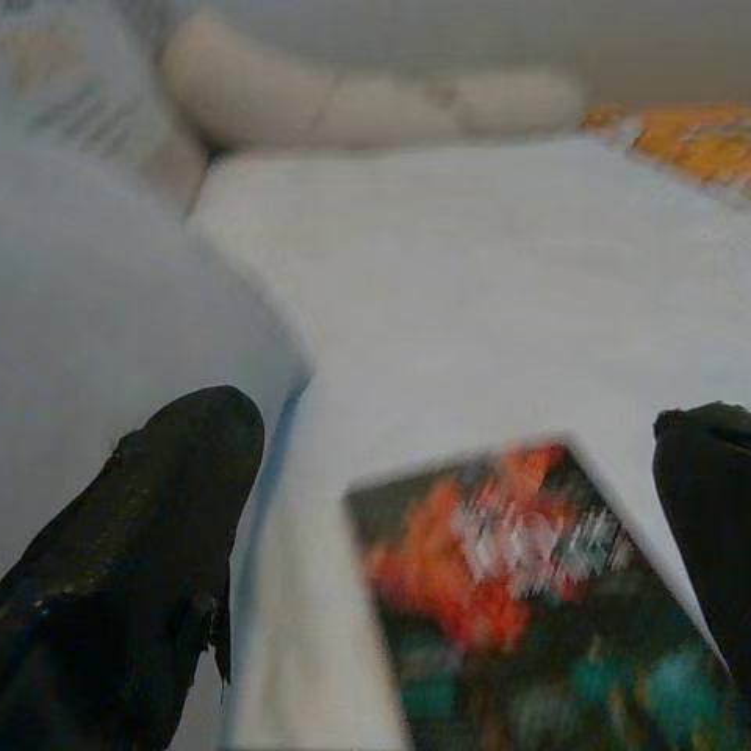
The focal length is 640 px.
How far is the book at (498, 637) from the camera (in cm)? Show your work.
Real size ≈ 14.2 cm
Opposite edges: (393, 668), (667, 589)
Size in pixels = √((667 − 393)² + (668 − 589)²) = 285 px
Distance = focal length × real size ÷ size in pixels = 640 × 14.2 ÷ 285 = 31.9 cm
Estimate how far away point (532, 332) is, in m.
0.56
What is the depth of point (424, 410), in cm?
46.1
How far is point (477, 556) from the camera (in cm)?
34.1
